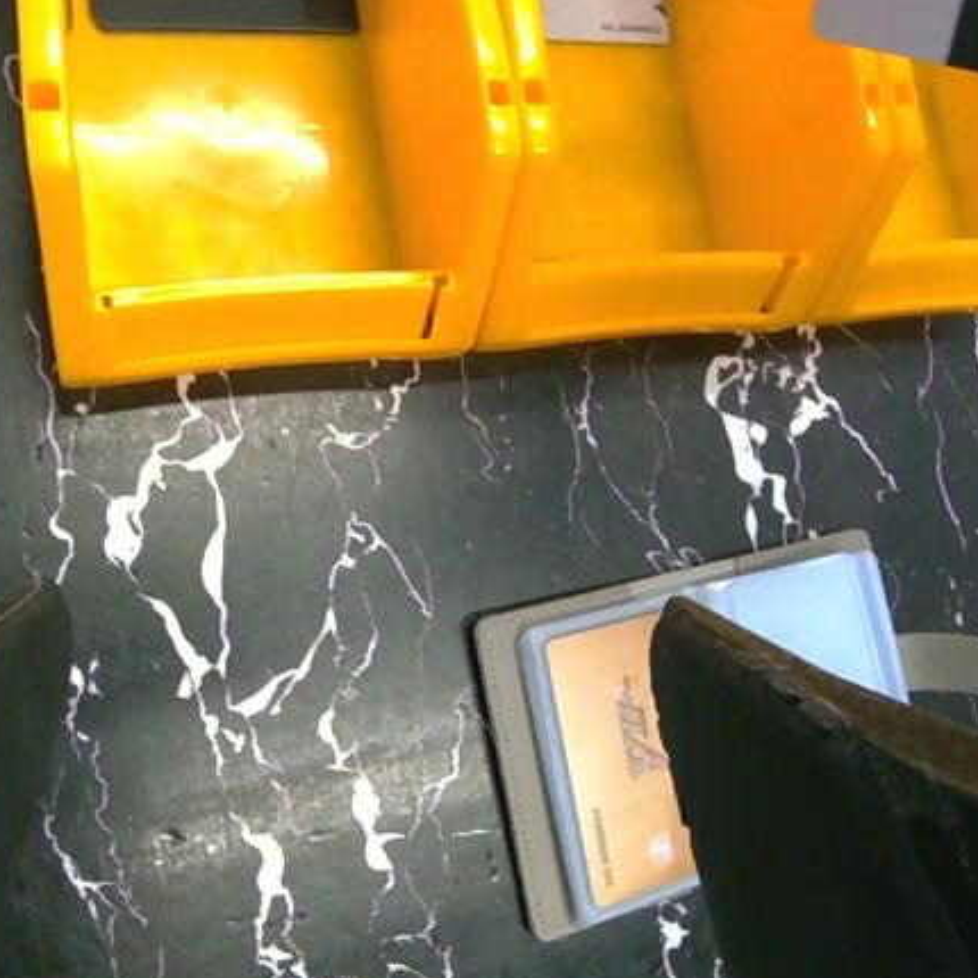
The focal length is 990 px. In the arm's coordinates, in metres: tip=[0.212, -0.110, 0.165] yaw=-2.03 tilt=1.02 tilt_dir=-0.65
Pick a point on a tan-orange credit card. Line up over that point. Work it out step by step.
Tan-orange credit card: at (637, 854)
Going straight down, the gripper lands at: (208, 611)
Error right in the picture ≈ 0.136 m
Error up in the picture ≈ -0.078 m
Picture right, in the arm's axes = (cos(yaw), sin(yaw)) = (cos(-2.03), sin(-2.03)) = (-0.443, -0.896)
Picture up, in the arm's axes = (-sin(yaw), cos(yaw)) = (0.896, -0.443)
Move = error right * picture right + error up * picture up = 0.136 * (-0.443, -0.896) + (-0.078) * (0.896, -0.443) = (-0.130, -0.087) m
New position = tip + move = (0.212, -0.110) + (-0.130, -0.087) = (0.082, -0.197) m
Distance to move = sqrt((-0.130)^2 + (-0.087)^2) = 0.156 m
Lined up before the move (within 0.02 m)? 0.156 >= 0.02, so no
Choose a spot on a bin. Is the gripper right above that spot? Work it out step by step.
Bin: at (276, 167)
Going straight down, the gripper lands at: (208, 611)
Error right in the picture ≈ 0.017 m
Error up in the picture ≈ 0.139 m
Picture right, in the arm's axes = (cos(yaw), sin(yaw)) = (cos(-2.03), sin(-2.03)) = (-0.443, -0.896)
Picture up, in the arm's axes = (-sin(yaw), cos(yaw)) = (0.896, -0.443)
Move = error right * picture right + error up * picture up = 0.017 * (-0.443, -0.896) + 0.139 * (0.896, -0.443) = (0.117, -0.077) m
New position = tip + move = (0.212, -0.110) + (0.117, -0.077) = (0.329, -0.187) m
Distance to move = sqrt(0.117^2 + (-0.077)^2) = 0.140 m
Lined up (within 0.02 m)? 0.140 >= 0.02, so no
